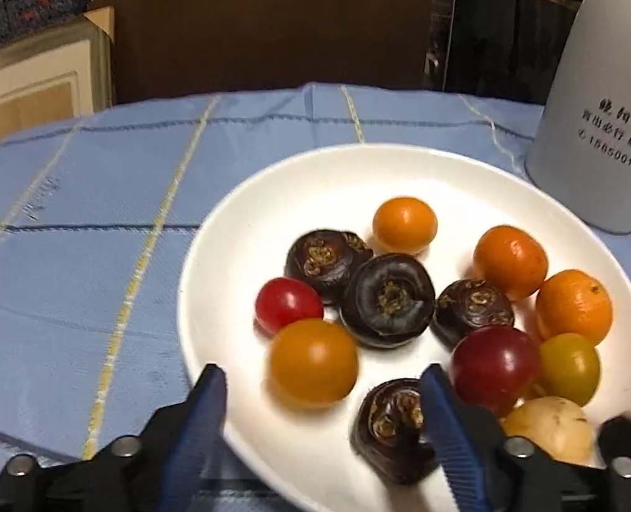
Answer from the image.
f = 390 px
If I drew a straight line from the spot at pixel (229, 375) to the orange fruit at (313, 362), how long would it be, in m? Somewhere around 0.036 m.
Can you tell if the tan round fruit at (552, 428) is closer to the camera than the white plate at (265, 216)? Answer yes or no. Yes
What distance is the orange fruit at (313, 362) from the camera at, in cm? Its depth is about 13.4 cm.
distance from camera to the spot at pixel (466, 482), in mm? Looks like 71 mm.
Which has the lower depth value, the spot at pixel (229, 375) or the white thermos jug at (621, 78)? The spot at pixel (229, 375), I think.
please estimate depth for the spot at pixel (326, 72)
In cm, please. 91.3 cm.
